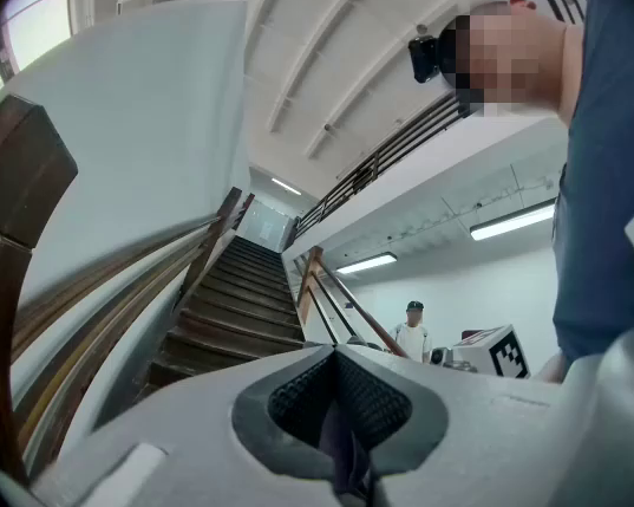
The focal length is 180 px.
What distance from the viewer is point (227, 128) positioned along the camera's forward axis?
1034 mm

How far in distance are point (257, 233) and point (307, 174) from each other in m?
2.343

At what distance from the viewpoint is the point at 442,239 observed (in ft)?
6.377

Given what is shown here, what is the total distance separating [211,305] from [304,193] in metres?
4.165

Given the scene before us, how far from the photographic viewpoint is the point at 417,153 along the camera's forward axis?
1.271 m

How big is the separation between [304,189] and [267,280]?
10.514 ft

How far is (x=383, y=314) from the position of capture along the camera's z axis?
8.115ft

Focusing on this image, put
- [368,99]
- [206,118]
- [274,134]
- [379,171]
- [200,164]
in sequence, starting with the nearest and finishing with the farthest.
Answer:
[206,118] < [200,164] < [379,171] < [368,99] < [274,134]

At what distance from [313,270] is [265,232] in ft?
12.151

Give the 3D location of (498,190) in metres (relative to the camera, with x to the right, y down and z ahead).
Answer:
(1.572, -0.580, 1.060)

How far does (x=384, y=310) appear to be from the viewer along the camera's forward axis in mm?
2494

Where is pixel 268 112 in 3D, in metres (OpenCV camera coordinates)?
(-1.379, -3.767, 4.095)

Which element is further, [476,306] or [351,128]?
[351,128]

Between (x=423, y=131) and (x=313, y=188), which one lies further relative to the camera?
(x=313, y=188)

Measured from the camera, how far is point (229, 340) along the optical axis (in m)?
1.322

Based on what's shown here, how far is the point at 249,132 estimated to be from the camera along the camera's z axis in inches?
174.64

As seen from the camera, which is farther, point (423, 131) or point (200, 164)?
point (423, 131)

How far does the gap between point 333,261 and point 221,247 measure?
198.0cm

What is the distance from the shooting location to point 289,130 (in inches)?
175.08

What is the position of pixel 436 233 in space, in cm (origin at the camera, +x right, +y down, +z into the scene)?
(143.8, -25.8, 187.5)

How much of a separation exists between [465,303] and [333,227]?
1.813 metres

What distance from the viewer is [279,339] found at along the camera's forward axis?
1.552 meters

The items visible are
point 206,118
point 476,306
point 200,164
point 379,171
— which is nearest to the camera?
point 206,118
